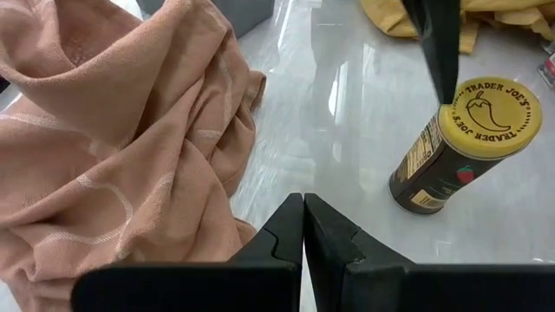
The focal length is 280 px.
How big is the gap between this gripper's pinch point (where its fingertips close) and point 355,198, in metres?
0.156

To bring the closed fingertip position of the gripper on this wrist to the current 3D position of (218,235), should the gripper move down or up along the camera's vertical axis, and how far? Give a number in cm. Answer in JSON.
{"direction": "down", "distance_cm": 3.5}

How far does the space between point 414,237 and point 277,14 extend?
345 mm

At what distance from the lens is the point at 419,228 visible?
23.9 centimetres

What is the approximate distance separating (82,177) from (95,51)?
0.124 m

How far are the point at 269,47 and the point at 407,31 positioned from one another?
18.1 cm

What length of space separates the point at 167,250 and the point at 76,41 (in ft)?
0.638

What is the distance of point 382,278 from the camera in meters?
0.044

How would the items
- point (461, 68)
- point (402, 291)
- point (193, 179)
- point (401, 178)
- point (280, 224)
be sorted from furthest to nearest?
point (461, 68), point (401, 178), point (193, 179), point (280, 224), point (402, 291)

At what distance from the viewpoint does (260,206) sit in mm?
249

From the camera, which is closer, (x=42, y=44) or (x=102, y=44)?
(x=42, y=44)

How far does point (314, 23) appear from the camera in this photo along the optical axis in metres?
0.393

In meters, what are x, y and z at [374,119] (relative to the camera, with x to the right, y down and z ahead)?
(0.102, -0.042, 0.302)

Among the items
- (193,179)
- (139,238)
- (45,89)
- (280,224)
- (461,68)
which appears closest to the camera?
(280,224)

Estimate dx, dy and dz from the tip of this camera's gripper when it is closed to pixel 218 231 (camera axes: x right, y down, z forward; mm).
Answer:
(-54, 33, 91)

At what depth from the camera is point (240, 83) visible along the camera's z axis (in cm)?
26.9

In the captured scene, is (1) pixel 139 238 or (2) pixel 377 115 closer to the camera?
(1) pixel 139 238

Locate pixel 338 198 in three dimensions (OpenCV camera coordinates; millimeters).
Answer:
(53, 36, 253)

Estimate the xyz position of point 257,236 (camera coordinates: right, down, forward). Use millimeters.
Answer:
(-5, 19, 70)

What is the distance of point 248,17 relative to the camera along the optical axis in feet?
1.201

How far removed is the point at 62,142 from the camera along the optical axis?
0.212 meters

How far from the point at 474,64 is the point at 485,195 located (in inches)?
7.39

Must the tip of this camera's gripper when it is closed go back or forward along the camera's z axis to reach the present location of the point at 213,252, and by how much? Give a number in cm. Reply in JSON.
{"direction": "forward", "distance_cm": 8.3}

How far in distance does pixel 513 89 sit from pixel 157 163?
0.227 metres

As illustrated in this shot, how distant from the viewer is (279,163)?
27.2cm

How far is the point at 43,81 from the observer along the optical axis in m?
0.145

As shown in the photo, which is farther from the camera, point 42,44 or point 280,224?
point 42,44
